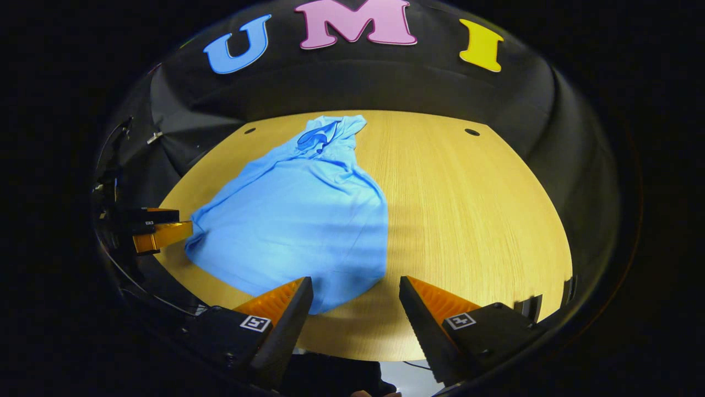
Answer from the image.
Q: Checking: how far is the spot at pixel (411, 189) from my camera right now? Answer in a sentence.
A: Seen from the camera, the spot at pixel (411, 189) lies at a depth of 281 millimeters.
Q: How far back from the lens is the spot at pixel (229, 174)? Answer in a sentence.
A: The spot at pixel (229, 174) has a depth from the camera of 371 millimeters.
Q: How far away does the spot at pixel (250, 101) sit from the point where this was shot? Answer in a sentence.
A: The spot at pixel (250, 101) appears at a camera distance of 543 millimeters.
Q: Depth-wise, which is further back, the spot at pixel (226, 313) or the spot at pixel (348, 255)? Answer in a sentence.
A: Comparing how far the spot at pixel (226, 313) and the spot at pixel (348, 255) are from the camera, the farther is the spot at pixel (348, 255).
Q: Where along the depth axis is the spot at pixel (342, 275), counting from the camera? Answer in a sentence.
A: Looking through the camera, the spot at pixel (342, 275) is about 190 millimeters away.
Q: What's the range from the camera to the spot at pixel (332, 90)? Answer in a sentence.
A: Relative to the camera, the spot at pixel (332, 90) sits at a depth of 517 millimeters.
